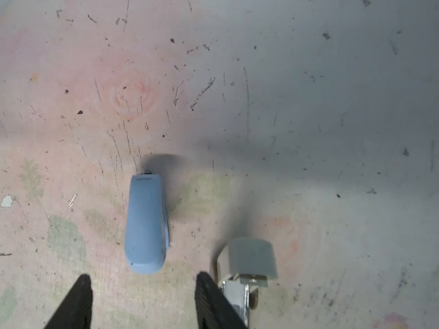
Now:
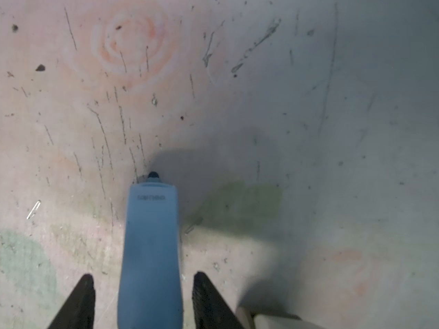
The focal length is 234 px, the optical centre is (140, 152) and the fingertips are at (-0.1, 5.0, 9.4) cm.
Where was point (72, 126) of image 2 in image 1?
[98, 145]
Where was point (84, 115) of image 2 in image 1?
[105, 138]
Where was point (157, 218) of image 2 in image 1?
[148, 189]
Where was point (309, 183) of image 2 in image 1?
[246, 172]
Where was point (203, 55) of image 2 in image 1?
[173, 99]
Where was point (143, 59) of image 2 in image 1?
[139, 104]
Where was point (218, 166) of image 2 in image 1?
[188, 165]
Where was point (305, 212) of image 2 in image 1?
[247, 191]
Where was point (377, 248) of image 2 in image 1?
[299, 215]
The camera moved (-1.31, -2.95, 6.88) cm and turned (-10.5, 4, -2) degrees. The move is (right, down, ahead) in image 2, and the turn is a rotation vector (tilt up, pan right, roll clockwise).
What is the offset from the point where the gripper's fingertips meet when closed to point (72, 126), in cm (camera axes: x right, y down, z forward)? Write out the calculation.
In image 1: (98, 145)
Lens distortion: small
Corrected for the turn = (98, 145) rotated by (10.5, -4, 2) degrees = (81, 99)
Parallax in y = 99 - 126 = -27 px
Pixels from centre = 99 - 152 = -53 px
Depth = (focal length * move down - pixels from centre * move ahead) / parallax = (234 * (-2.95) - (-53) * 6.88) / (-27) = (-690.3 - (-364.64)) / (-27) = -325.66 / (-27) = 12.1 cm
Right of the camera = (x - centre x) * depth / focal length = (72 - 140) * 12.1 / 234 = -3.5 cm
Down from the camera = (y - centre y) * depth / focal length = (126 - 152) * 12.1 / 234 = -1.3 cm
Offset = (right, down, depth) - fingertips = (-3.5, -1.3, 12.1) - (-0.1, 5.0, 9.4) = (-3.4, -6.3, 2.7) cm
If I closed now, would that point be between the fingertips? no
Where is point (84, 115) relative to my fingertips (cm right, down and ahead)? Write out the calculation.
In image 1: (105, 138)
Lens distortion: small
Corrected for the turn = (105, 138) rotated by (10.5, -4, 2) degrees = (88, 92)
Parallax in y = 92 - 115 = -23 px
Pixels from centre = 92 - 152 = -60 px
Depth = (focal length * move down - pixels from centre * move ahead) / parallax = (234 * (-2.95) - (-60) * 6.88) / (-23) = (-690.3 - (-412.8)) / (-23) = -277.5 / (-23) = 12.1 cm
Right of the camera = (x - centre x) * depth / focal length = (84 - 140) * 12.1 / 234 = -2.9 cm
Down from the camera = (y - centre y) * depth / focal length = (115 - 152) * 12.1 / 234 = -1.9 cm
Offset = (right, down, depth) - fingertips = (-2.9, -1.9, 12.1) - (-0.1, 5.0, 9.4) = (-2.8, -6.9, 2.7) cm
If I closed now, would that point be between the fingertips? no
